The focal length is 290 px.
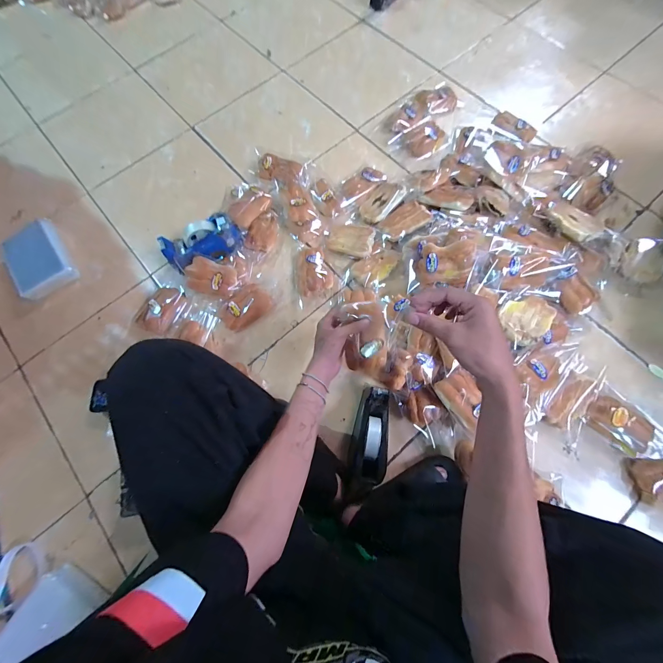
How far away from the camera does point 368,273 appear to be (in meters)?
0.773

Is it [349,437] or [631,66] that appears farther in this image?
[631,66]

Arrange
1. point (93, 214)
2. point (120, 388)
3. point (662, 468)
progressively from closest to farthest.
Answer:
point (120, 388) < point (662, 468) < point (93, 214)

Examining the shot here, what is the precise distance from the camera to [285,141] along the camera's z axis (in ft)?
3.273

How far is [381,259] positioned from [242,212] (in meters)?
0.415

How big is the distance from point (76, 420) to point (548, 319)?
1.163 m

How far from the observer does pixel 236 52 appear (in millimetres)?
1089

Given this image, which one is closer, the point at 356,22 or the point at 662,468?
the point at 662,468

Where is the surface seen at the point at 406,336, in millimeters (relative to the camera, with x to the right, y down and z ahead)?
(184, 13, 715)

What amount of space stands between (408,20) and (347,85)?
0.397 meters

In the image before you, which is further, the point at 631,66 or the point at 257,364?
the point at 631,66

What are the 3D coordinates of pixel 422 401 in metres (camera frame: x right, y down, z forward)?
(0.209, 0.160, 0.667)

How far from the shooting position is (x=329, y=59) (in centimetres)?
109.4

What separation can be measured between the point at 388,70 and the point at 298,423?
1285mm

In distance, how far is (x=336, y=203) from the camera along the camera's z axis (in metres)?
0.867

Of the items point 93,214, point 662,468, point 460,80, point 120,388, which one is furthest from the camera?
point 460,80

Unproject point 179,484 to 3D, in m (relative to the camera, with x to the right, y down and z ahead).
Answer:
(-0.184, 0.185, 0.352)

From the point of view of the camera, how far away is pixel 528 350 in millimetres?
626

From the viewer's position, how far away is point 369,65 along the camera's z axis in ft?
3.540

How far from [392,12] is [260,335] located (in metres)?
1.390

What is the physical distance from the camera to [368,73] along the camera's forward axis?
3.512 ft

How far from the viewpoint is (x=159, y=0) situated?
1.225 metres

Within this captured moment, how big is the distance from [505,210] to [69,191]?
52.31 inches
